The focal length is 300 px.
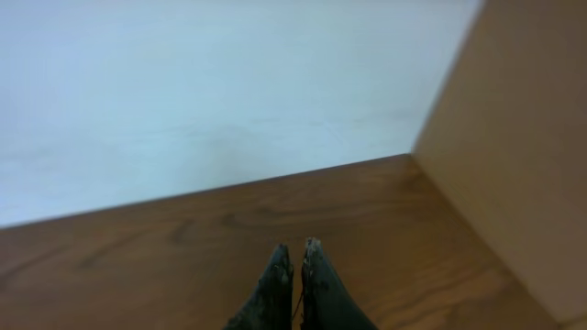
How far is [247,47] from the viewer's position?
1.375 ft

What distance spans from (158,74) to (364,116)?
38.2 cm

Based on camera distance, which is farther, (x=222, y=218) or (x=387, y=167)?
(x=387, y=167)

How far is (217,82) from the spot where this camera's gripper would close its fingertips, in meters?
0.395

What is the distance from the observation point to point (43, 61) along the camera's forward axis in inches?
13.70

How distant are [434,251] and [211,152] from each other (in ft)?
1.444

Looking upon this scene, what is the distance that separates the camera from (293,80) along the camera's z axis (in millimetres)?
483

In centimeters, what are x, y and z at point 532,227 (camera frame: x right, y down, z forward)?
(40.6, 10.8, 49.5)

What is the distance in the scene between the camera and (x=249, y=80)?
456mm

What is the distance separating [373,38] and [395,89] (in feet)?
0.425

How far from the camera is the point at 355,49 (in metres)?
0.481

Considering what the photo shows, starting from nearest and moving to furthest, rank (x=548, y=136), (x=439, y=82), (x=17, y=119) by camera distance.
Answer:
1. (x=17, y=119)
2. (x=548, y=136)
3. (x=439, y=82)

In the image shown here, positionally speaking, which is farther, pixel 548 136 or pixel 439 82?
pixel 439 82

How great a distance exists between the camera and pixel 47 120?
39.5 centimetres

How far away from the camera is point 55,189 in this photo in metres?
0.472

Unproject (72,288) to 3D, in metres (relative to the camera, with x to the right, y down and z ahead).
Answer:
(-0.319, 0.183, 0.432)

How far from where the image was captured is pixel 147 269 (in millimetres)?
463

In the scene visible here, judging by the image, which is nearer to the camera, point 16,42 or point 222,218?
point 16,42

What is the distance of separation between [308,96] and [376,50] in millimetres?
136

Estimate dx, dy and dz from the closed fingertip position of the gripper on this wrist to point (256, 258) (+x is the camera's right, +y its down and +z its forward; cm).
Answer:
(-5.7, 12.3, 40.2)

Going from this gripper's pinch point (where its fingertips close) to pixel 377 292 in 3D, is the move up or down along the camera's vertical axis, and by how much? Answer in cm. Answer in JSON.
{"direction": "down", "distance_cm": 17.2}

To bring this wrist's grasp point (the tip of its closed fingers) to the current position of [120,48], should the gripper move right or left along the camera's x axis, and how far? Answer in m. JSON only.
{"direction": "left", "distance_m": 0.210}

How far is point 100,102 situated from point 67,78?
4.5 centimetres

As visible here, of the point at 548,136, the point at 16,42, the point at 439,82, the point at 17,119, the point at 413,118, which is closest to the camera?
the point at 16,42

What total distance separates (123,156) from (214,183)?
169mm

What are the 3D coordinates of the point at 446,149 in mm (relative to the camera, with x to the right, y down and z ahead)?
(332, -29, 632)

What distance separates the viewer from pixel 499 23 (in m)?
0.479
